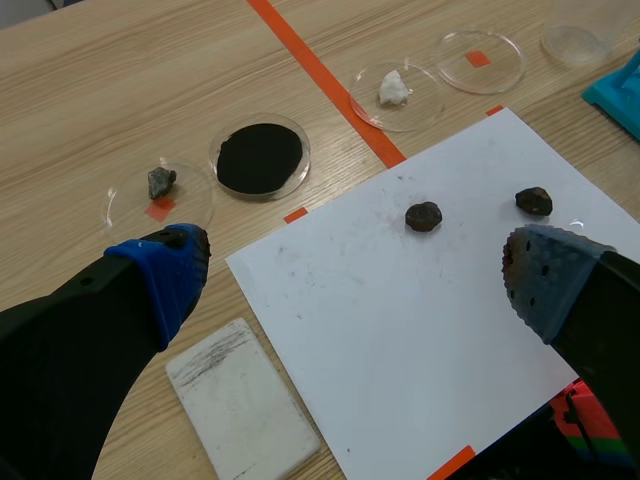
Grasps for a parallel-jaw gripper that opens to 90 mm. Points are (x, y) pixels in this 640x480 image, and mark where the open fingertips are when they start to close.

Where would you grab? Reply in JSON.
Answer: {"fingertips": [[417, 201], [426, 241]]}

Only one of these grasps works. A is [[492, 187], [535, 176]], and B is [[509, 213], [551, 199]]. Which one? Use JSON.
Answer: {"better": "B", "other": "misses"}

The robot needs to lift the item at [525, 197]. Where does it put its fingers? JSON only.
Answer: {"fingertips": [[530, 184], [535, 227]]}

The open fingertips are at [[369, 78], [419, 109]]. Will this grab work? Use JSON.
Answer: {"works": true}

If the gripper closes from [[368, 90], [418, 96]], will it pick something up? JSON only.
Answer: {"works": true}

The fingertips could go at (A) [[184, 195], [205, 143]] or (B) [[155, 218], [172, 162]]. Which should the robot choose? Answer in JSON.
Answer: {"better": "B", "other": "misses"}

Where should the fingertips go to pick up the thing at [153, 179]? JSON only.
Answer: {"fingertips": [[143, 185], [185, 193]]}

